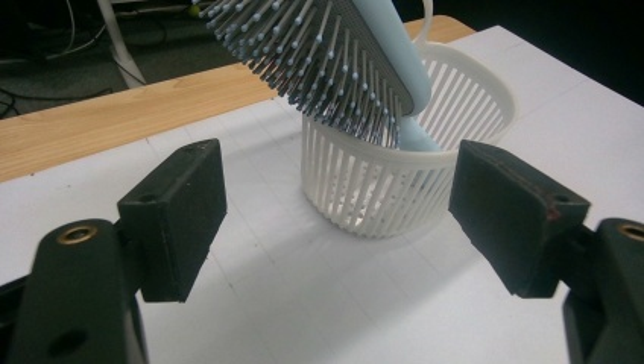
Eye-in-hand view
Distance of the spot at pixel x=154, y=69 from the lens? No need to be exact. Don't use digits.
Fifty-six inches

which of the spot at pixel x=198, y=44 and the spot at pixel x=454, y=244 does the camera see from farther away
The spot at pixel x=198, y=44

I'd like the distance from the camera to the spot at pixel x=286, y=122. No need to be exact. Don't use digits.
Twelve inches

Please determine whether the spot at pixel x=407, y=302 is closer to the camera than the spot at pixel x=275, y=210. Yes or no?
Yes

